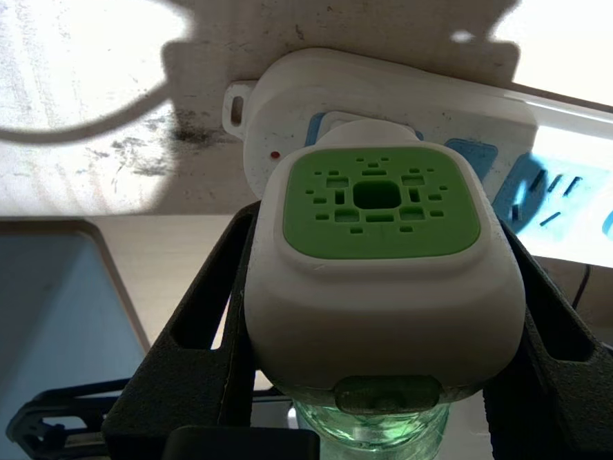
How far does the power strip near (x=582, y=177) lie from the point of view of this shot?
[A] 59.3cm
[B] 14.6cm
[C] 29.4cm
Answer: B
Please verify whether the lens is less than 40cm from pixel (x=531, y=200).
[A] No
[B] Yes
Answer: B
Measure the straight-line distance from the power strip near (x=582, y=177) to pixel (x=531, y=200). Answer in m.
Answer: 0.018m
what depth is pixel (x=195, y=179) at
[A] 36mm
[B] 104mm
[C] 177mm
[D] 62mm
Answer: C
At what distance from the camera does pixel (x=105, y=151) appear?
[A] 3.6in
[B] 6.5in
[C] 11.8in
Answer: B
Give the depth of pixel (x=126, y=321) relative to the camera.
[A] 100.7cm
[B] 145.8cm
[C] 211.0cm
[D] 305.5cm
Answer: B
